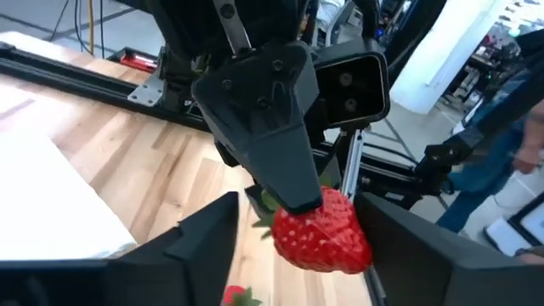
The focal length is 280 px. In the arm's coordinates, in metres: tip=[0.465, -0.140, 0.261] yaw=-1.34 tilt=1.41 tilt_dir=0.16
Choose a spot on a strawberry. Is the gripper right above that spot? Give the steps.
Strawberry: pixel (323, 234)
Going straight down, the gripper lands at: (299, 203)
Gap right in the image: about 0.003 m
Gap up in the image: about -0.023 m
Image right, in the arm's axes = (cos(yaw), sin(yaw)) = (cos(-1.34), sin(-1.34)) = (0.229, -0.973)
Image up, in the arm's axes = (-sin(yaw), cos(yaw)) = (0.973, 0.229)
Move = gap right * image right + gap up * image up = 0.003 * (0.229, -0.973) + (-0.023) * (0.973, 0.229) = (-0.022, -0.008) m
New position = tip + move = (0.465, -0.140) + (-0.022, -0.008) = (0.443, -0.148) m
Length of the move = sqrt((-0.022)^2 + (-0.008)^2) = 0.023 m
Lined up (within 0.02 m)? 0.023 >= 0.02, so no
